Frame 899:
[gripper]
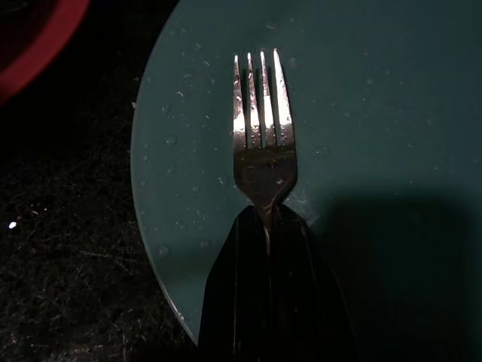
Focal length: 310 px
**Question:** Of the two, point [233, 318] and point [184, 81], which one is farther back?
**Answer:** point [184, 81]

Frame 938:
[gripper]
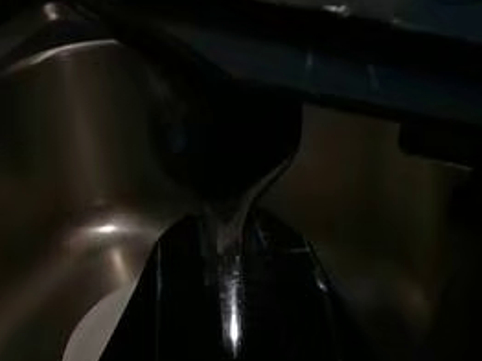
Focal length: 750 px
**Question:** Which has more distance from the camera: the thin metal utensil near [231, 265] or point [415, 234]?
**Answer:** point [415, 234]

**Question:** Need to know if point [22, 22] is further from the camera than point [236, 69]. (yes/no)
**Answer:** yes

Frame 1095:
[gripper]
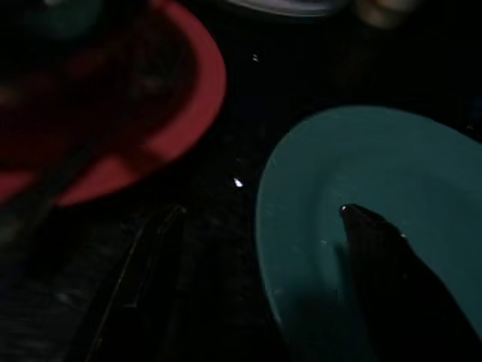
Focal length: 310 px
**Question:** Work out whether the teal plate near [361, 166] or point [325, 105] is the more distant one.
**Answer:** point [325, 105]

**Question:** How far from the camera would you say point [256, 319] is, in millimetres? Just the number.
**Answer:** 134

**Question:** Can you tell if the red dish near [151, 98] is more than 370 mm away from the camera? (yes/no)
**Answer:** no

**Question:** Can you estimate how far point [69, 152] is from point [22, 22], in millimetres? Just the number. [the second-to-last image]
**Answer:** 107

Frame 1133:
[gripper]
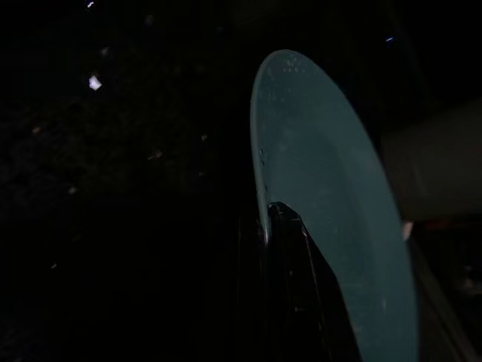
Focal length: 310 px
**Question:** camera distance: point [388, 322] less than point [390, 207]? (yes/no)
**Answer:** yes

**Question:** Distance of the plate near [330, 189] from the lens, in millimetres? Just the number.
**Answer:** 196

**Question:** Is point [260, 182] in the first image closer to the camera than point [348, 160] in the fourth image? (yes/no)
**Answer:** yes

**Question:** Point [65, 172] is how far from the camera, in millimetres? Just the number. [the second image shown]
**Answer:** 584

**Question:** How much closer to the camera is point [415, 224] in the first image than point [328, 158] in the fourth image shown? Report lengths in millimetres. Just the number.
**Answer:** 101

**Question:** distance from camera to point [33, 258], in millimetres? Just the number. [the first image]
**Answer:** 118

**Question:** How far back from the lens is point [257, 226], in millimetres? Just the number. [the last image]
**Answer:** 83

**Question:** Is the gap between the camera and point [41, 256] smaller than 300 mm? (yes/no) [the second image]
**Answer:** no

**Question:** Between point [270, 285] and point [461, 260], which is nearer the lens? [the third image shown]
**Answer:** point [270, 285]

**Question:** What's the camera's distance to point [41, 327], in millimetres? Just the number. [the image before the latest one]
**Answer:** 116

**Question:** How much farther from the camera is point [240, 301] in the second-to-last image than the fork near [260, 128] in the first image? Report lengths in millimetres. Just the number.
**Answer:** 25

